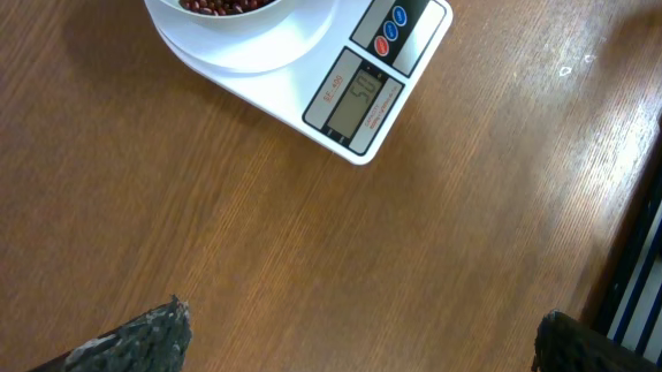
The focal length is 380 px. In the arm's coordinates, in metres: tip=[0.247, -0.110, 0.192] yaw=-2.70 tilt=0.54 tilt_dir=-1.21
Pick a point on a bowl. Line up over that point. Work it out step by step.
Bowl: at (257, 21)
Where the gripper would land: (355, 260)
Offset right in the image ≈ -0.064 m
Offset up in the image ≈ 0.155 m
Image right, in the arm's axes = (cos(yaw), sin(yaw)) = (cos(-2.70), sin(-2.70)) = (-0.904, -0.427)
Image up, in the arm's axes = (-sin(yaw), cos(yaw)) = (0.427, -0.904)
Move = offset right × image right + offset up × image up = -0.064 × (-0.904, -0.427) + 0.155 × (0.427, -0.904) = (0.124, -0.113) m
New position = tip + move = (0.247, -0.110) + (0.124, -0.113) = (0.371, -0.223) m
Length of the move = √(0.124² + (-0.113)²) = 0.168 m
Lined up before moving (within 0.02 m)? 0.168 ≥ 0.02, so no
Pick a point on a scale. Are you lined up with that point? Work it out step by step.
Scale: at (326, 69)
Where the gripper would land: (355, 260)
Offset right in the image ≈ -0.023 m
Offset up in the image ≈ 0.146 m
Image right, in the arm's axes = (cos(yaw), sin(yaw)) = (cos(-2.70), sin(-2.70)) = (-0.904, -0.427)
Image up, in the arm's axes = (-sin(yaw), cos(yaw)) = (0.427, -0.904)
Move = offset right × image right + offset up × image up = -0.023 × (-0.904, -0.427) + 0.146 × (0.427, -0.904) = (0.083, -0.122) m
New position = tip + move = (0.247, -0.110) + (0.083, -0.122) = (0.330, -0.232) m
Length of the move = √(0.083² + (-0.122)²) = 0.148 m
Lined up (within 0.02 m)? 0.148 ≥ 0.02, so no
